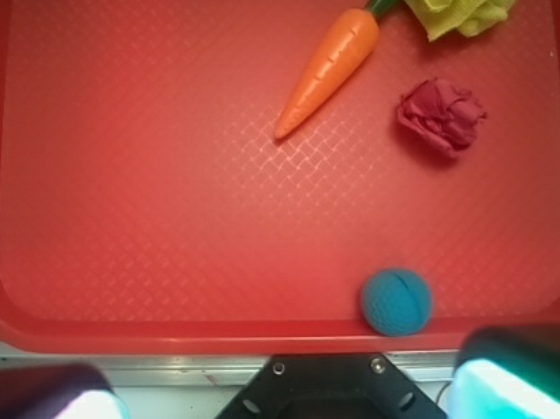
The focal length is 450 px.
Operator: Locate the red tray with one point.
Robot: column 153, row 311
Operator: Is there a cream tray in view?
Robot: no
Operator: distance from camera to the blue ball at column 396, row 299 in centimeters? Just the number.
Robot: 25.5
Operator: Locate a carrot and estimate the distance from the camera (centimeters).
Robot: column 329, row 70, 28.3 centimeters
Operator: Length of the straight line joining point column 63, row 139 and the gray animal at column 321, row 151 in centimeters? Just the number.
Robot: not in frame
